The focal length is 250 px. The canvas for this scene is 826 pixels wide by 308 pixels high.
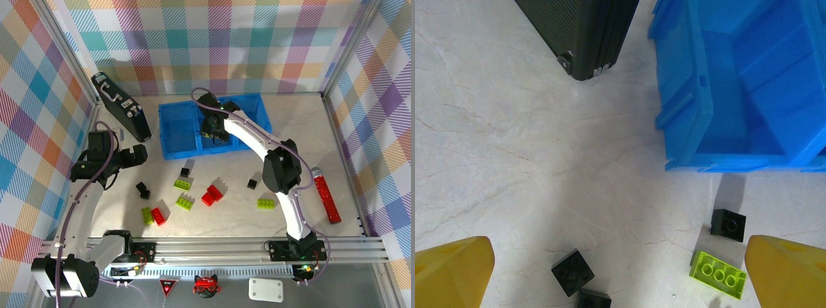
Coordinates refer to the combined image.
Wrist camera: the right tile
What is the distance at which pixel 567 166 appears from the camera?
290 millimetres

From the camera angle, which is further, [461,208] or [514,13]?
[514,13]

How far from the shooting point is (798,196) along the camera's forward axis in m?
0.351

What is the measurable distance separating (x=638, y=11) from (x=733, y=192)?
290 millimetres

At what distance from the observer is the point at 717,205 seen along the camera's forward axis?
320mm

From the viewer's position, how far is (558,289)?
0.845 ft

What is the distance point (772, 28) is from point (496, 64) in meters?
0.346

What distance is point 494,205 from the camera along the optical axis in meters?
0.264

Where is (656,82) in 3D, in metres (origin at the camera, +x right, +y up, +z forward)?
(0.054, 0.100, 0.345)

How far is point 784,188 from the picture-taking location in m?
0.349

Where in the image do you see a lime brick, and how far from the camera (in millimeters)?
[718, 274], 289 millimeters

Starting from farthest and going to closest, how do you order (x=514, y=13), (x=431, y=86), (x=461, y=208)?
1. (x=514, y=13)
2. (x=431, y=86)
3. (x=461, y=208)

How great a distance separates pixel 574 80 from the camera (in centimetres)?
31.8

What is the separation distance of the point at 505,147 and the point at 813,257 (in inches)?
10.98

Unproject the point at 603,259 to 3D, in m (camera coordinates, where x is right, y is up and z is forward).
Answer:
(-0.014, -0.114, 0.275)

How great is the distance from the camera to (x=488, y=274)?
0.091 meters

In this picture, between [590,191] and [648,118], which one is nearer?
[590,191]

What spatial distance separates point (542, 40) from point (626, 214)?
24.1 cm
